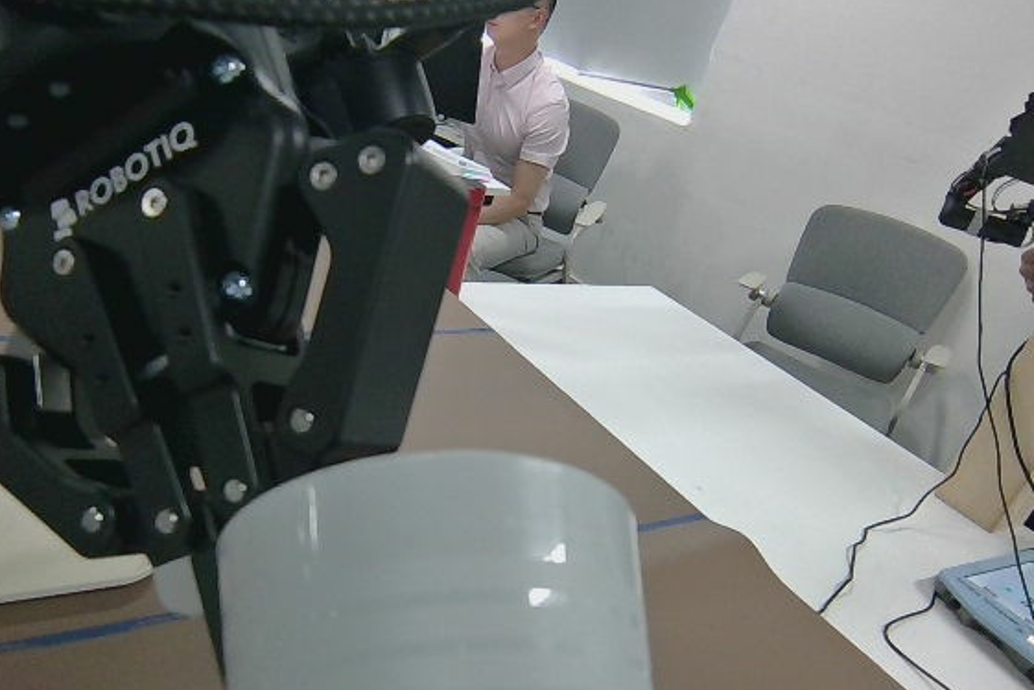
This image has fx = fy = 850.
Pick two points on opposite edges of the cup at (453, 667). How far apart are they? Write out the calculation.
Physical size ~ 7.1 cm
Opposite edges: (226, 682), (648, 655)
Size in pixels = sqrt((648 - 226)**2 + (682 - 655)**2) = 423 px
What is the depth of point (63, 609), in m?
0.551
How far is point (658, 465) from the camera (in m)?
1.128
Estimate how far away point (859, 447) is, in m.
1.332
